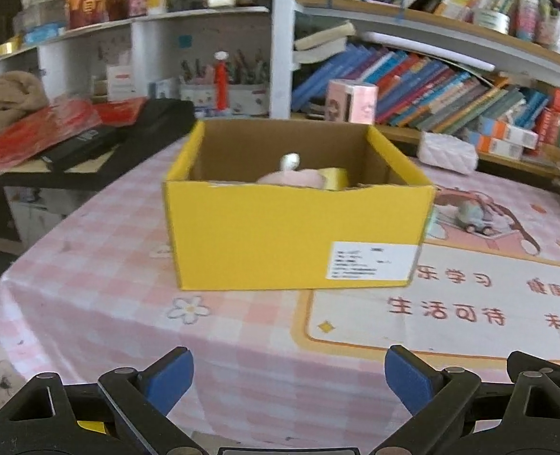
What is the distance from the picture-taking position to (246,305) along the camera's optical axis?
32.8cm

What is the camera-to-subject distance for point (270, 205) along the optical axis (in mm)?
297

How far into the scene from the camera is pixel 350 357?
278 mm

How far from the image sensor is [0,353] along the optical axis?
882mm

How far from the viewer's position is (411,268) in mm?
345

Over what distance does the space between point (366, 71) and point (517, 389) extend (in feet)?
2.66

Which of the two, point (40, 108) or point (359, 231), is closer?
point (359, 231)

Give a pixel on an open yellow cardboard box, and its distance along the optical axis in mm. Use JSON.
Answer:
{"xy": [299, 236], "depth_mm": 315}

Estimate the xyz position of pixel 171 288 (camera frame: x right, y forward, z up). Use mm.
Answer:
(-109, 344, -60)

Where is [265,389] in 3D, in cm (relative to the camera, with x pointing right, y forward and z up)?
(-1.4, 29.9, -14.6)

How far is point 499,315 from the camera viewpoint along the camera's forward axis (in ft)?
1.05

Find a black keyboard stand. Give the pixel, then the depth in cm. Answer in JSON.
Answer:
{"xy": [97, 140], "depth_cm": 63.3}

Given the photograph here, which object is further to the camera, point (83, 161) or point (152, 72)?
point (152, 72)

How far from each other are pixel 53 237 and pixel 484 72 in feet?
3.05

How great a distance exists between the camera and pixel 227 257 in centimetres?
32.2

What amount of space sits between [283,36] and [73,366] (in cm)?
71.0

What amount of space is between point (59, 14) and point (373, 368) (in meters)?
1.28

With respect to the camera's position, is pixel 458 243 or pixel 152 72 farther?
pixel 152 72

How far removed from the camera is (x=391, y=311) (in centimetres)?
32.6
